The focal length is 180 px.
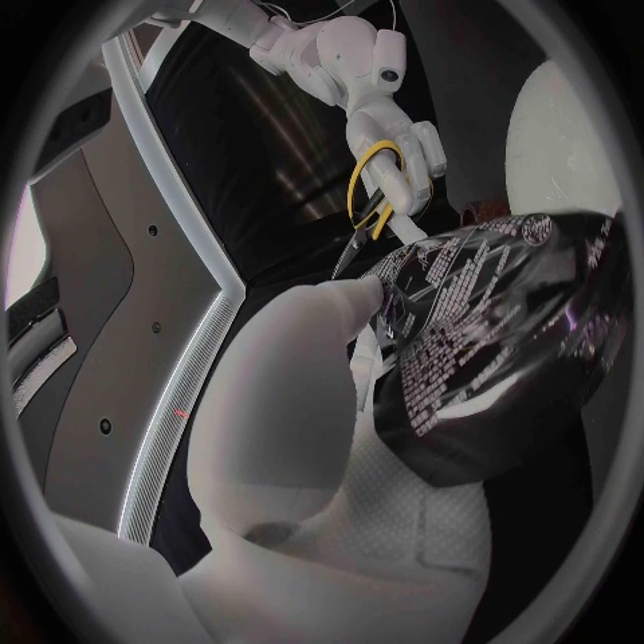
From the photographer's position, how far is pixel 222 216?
1.196 metres

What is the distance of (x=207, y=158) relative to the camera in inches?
36.97

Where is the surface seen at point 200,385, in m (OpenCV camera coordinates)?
(-0.955, 0.400, 1.186)

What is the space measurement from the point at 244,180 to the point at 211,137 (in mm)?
360

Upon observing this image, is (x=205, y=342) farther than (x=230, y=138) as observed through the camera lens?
Yes

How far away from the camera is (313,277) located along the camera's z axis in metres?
1.246

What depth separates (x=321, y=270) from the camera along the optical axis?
1243 mm

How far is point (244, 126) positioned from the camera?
84.7 centimetres

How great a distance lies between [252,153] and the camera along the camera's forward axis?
95.6cm

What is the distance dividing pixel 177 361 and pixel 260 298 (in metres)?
0.778

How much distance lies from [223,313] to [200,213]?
69.3 centimetres

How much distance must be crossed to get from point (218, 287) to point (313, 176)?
3.430 feet

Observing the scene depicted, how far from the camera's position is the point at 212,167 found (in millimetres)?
978

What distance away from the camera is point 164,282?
99.5cm

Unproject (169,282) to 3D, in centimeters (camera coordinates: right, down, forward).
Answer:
(-111.9, -22.6, 103.2)

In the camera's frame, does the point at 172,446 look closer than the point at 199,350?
Yes
